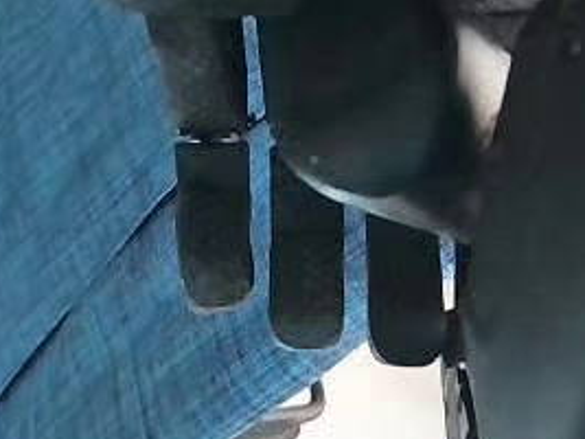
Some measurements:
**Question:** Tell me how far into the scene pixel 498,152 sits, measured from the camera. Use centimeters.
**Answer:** Roughly 6.6 centimeters.

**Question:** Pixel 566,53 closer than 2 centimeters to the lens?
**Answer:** no

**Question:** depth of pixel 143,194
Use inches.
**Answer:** Its depth is about 12.1 inches.

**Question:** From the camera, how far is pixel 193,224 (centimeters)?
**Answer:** About 14.3 centimeters.

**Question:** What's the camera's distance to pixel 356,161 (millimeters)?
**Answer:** Its depth is about 78 millimeters.

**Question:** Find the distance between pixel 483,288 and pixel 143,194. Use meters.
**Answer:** Straight line: 0.252 meters.

